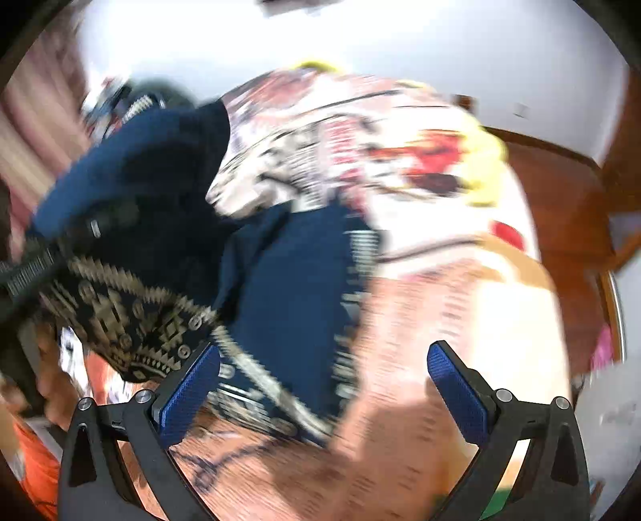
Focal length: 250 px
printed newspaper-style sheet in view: true
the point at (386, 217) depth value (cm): 27.3
